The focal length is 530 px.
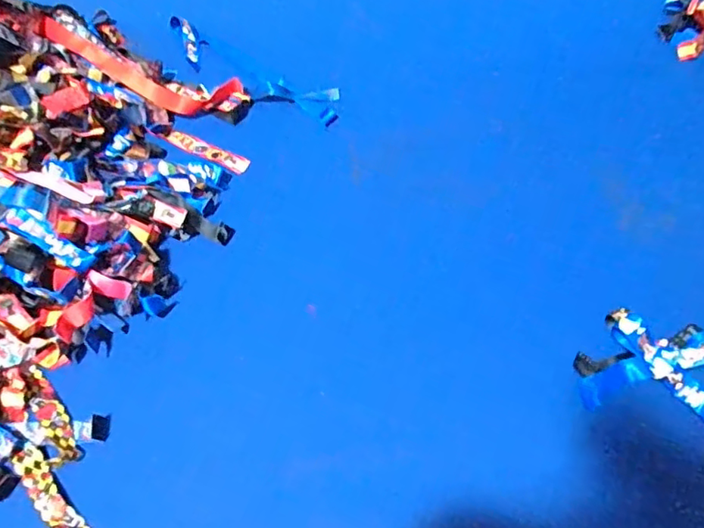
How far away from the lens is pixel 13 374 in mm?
442

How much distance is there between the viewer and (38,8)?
664 mm

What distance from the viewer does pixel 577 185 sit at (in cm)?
61.9

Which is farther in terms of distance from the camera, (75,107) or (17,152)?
(75,107)

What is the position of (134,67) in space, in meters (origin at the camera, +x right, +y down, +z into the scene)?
(-0.267, -0.241, 0.646)

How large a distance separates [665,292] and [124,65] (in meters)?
0.677

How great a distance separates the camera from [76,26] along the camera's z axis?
0.649 m

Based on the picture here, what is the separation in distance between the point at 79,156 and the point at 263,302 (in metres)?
0.234

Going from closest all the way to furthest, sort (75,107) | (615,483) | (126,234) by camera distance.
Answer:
1. (615,483)
2. (126,234)
3. (75,107)

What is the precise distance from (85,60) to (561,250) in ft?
1.990

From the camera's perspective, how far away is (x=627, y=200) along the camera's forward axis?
0.606m

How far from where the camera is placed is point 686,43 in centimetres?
66.9

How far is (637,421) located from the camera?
430 millimetres

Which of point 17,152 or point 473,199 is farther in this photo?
point 473,199

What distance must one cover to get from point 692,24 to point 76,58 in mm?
781

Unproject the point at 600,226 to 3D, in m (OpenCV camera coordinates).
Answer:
(0.281, -0.042, 0.595)

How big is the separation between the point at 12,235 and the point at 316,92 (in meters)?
0.369

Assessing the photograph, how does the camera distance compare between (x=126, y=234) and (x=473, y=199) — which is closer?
(x=126, y=234)

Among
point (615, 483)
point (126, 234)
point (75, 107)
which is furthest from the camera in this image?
point (75, 107)

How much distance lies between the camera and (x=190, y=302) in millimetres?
508

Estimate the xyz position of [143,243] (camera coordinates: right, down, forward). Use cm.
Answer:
(-19.9, -1.9, 50.2)

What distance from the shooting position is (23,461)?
0.410 meters

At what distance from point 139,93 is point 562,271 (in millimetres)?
532
